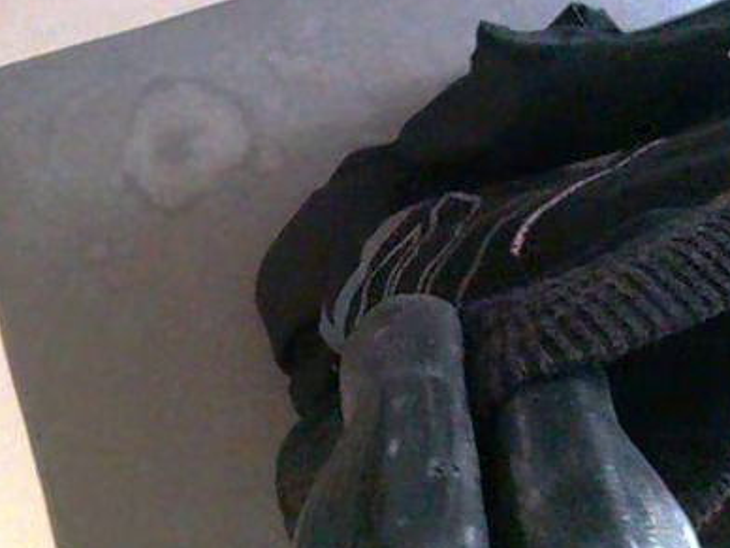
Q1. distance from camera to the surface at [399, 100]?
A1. 0.495 metres

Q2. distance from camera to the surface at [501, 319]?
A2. 0.081 metres

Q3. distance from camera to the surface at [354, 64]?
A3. 0.507 metres

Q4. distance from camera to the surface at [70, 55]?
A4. 0.524 metres

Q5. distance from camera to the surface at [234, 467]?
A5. 0.409 metres

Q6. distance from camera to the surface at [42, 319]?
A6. 0.446 metres

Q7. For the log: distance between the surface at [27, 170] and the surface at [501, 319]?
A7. 0.466 metres

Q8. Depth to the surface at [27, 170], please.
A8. 0.483 metres

